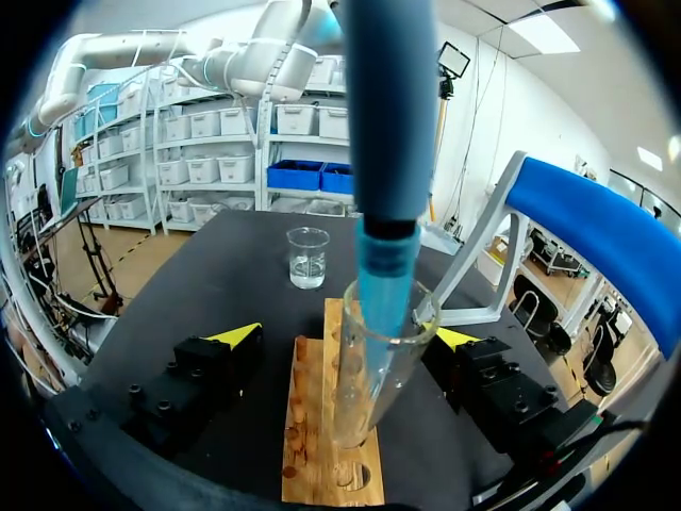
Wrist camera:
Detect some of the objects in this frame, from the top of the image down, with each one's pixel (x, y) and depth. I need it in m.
white storage bin: [324, 68], 1.248 m
white storage bin: [297, 119], 1.409 m
white storage bin: [333, 121], 1.401 m
white storage bin: [233, 121], 1.434 m
white storage bin: [205, 124], 1.416 m
white storage bin: [178, 128], 1.384 m
white storage bin: [232, 169], 1.620 m
white storage bin: [202, 170], 1.584 m
white storage bin: [175, 172], 1.526 m
blue plastic bin: [286, 174], 1.588 m
blue plastic bin: [335, 178], 1.609 m
white storage bin: [180, 210], 1.775 m
clear glass beaker: [308, 245], 0.359 m

